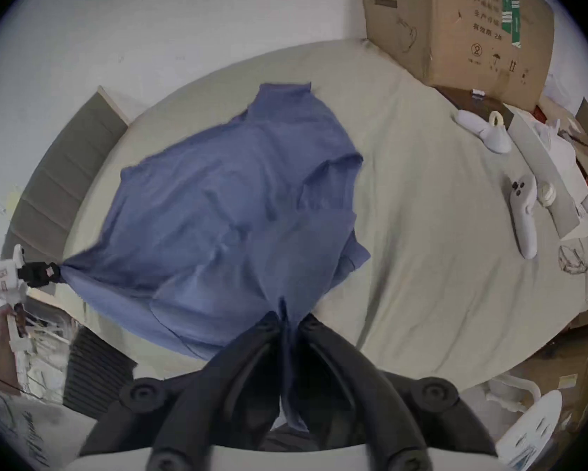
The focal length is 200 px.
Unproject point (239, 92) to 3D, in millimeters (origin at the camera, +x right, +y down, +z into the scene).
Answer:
(-161, -431, 487)

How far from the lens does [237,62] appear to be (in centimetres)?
71.8

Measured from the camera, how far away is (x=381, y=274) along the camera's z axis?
209 mm

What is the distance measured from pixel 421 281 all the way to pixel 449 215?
0.334ft

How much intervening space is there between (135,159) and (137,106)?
78.5 centimetres

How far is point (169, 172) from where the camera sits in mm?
384

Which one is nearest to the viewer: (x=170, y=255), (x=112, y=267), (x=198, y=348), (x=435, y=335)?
(x=435, y=335)

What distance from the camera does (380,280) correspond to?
8.16 inches

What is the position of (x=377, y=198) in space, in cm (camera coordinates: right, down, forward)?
(11.1, -4.8, 24.7)

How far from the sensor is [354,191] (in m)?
0.259

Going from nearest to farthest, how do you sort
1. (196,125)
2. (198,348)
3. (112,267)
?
(198,348) < (112,267) < (196,125)

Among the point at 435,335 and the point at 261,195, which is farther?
the point at 261,195

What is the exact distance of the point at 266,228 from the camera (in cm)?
25.1

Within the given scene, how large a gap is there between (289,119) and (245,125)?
3.80 inches

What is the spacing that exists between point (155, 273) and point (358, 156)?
37.1cm

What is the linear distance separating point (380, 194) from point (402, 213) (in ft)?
0.128

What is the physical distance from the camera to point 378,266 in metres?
0.214

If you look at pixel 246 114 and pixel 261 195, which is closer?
pixel 261 195

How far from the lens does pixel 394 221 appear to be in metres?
0.229

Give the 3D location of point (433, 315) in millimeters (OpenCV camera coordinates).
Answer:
(156, 89, 176)

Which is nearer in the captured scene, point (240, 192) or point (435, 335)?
point (435, 335)

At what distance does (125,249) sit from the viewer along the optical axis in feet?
1.050

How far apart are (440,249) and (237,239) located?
0.261 metres
